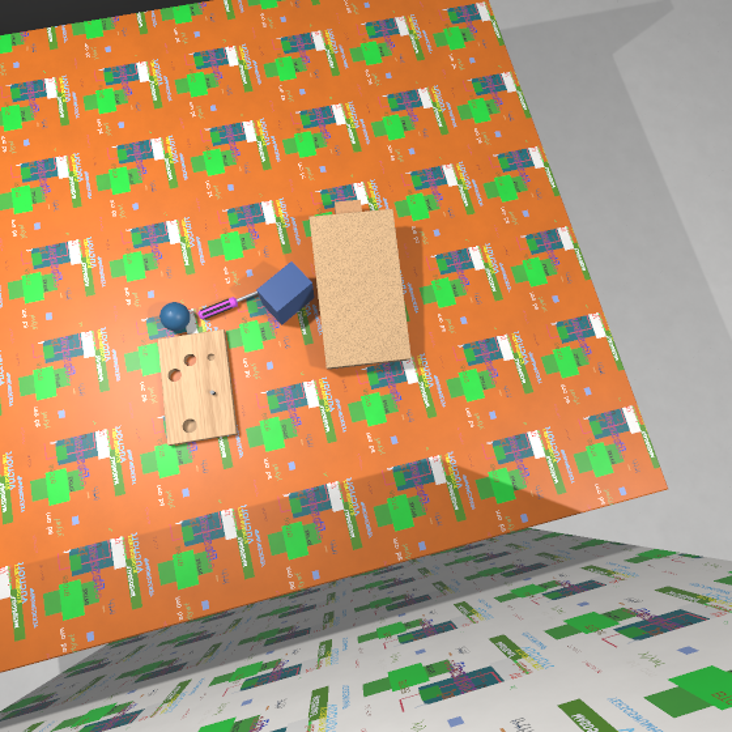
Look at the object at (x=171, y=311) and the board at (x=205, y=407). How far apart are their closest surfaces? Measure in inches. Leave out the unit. 0.3
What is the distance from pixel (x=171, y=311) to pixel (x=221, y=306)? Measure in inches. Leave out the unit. 2.8
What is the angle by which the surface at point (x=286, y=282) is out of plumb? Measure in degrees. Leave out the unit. 90
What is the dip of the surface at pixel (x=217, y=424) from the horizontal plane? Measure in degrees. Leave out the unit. 0
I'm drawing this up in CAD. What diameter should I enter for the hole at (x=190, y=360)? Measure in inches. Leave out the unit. 0.7
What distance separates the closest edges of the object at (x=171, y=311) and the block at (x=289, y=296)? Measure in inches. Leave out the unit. 4.2
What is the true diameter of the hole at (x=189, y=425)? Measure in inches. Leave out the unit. 0.8
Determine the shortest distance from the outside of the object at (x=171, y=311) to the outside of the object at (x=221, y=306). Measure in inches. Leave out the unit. 0.5
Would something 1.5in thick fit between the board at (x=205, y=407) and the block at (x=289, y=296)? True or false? True.
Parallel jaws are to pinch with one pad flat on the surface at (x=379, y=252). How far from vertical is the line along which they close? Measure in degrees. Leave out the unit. 10
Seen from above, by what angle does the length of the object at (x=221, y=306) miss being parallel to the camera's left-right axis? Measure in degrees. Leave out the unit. 25
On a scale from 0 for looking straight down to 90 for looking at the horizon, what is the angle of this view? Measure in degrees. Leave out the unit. 14
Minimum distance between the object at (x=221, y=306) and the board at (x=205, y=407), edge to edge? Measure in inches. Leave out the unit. 0.8
